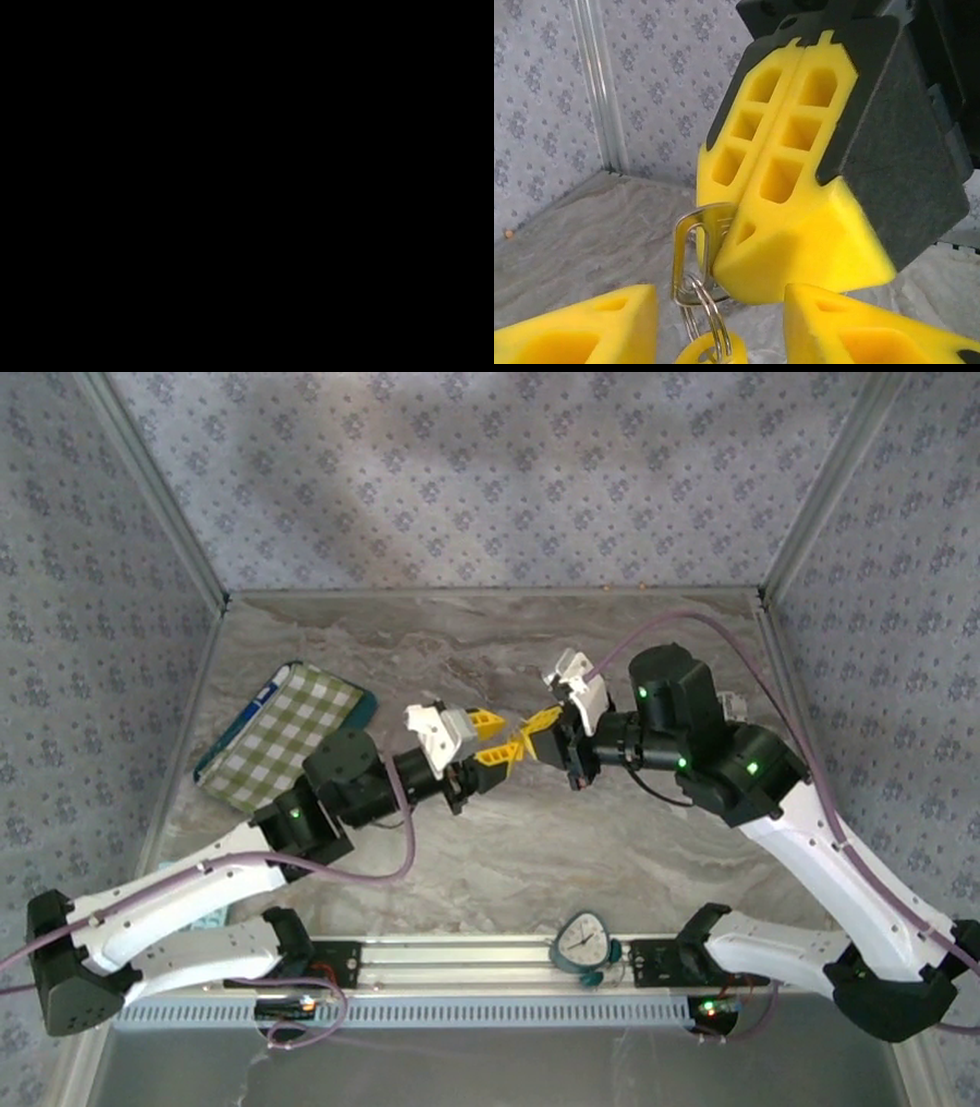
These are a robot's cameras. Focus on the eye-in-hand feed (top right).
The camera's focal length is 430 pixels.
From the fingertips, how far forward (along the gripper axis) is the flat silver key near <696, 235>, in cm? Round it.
about 2 cm
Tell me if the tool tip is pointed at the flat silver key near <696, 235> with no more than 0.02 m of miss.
yes
